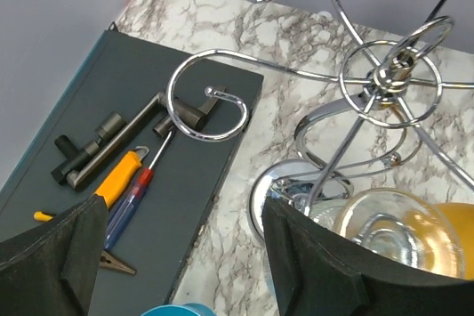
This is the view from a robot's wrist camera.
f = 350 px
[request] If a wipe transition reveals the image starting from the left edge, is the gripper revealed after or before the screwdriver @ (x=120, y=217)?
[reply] After
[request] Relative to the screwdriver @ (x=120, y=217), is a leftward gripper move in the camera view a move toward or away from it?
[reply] Toward
